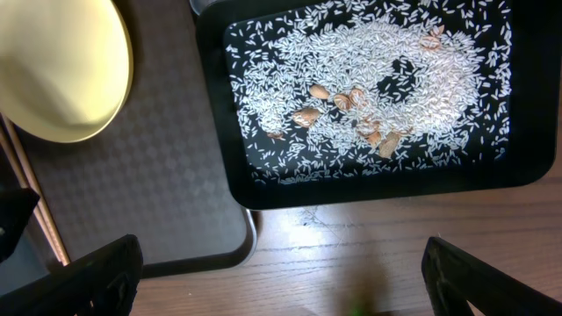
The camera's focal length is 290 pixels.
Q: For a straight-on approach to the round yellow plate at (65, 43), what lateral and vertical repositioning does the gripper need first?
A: Left 0.23 m and up 0.06 m.
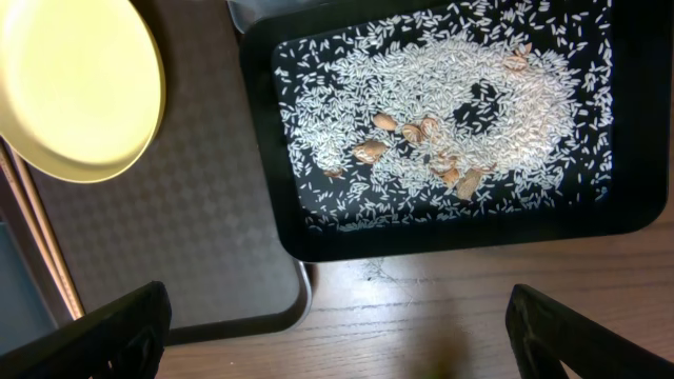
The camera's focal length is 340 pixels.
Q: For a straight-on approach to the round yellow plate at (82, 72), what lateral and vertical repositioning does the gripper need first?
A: Left 0.23 m and up 0.04 m.
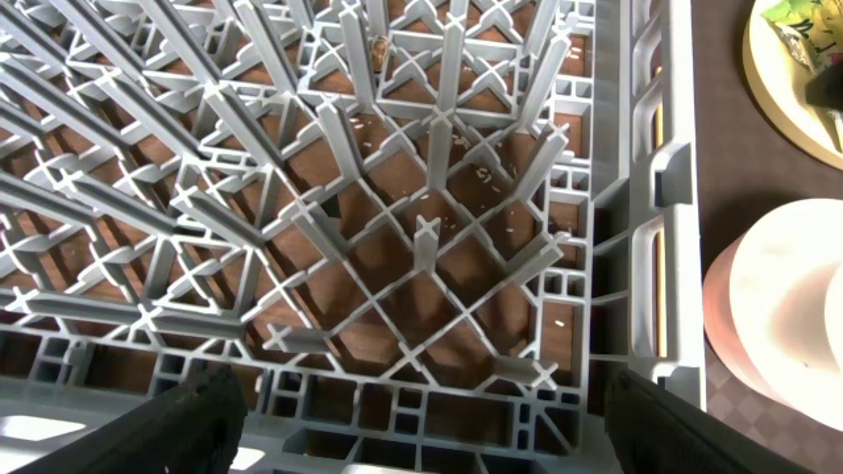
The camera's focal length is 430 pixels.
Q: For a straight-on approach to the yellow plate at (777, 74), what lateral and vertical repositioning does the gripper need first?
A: Right 0.25 m and up 0.04 m.
